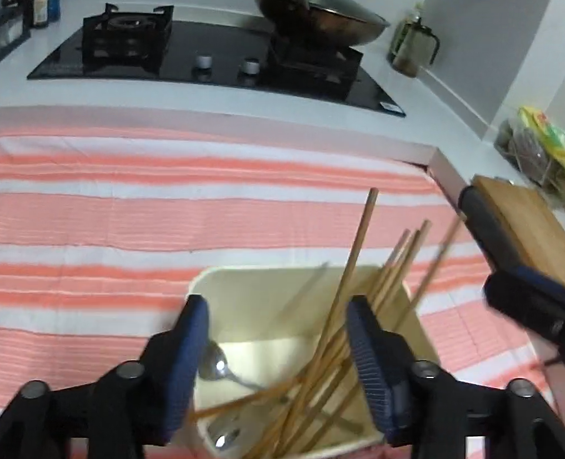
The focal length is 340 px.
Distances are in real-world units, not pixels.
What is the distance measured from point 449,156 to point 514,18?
0.45 meters

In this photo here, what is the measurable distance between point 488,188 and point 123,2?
1025mm

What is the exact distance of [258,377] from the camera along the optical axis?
0.953ft

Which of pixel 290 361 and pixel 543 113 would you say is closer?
pixel 290 361

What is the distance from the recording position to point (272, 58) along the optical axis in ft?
2.29

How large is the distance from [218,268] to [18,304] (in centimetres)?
23.1

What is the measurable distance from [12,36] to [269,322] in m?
0.82

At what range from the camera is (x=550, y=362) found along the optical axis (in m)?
0.34

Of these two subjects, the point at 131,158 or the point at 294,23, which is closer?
the point at 131,158

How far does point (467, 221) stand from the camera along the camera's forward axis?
0.53m

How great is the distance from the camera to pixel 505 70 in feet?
2.11

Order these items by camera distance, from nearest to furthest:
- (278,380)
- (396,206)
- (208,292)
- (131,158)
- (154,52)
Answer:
(208,292)
(278,380)
(131,158)
(396,206)
(154,52)

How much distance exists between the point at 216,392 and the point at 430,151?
57.1 centimetres

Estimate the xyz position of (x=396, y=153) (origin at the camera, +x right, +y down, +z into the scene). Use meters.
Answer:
(0.212, -0.139, 0.603)

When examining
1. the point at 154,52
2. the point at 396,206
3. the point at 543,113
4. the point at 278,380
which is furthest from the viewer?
the point at 543,113

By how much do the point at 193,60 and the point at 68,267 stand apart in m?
0.48

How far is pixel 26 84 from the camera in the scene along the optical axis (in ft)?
1.40

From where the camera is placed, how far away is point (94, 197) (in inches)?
15.00

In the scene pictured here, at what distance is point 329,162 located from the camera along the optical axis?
21.78 inches

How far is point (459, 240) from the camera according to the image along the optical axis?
50.1 cm

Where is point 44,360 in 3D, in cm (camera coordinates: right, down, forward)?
(-21.2, 12.1, 23.9)

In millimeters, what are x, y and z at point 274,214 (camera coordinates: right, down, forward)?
(-11, -19, 440)

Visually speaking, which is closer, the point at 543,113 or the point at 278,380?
the point at 278,380
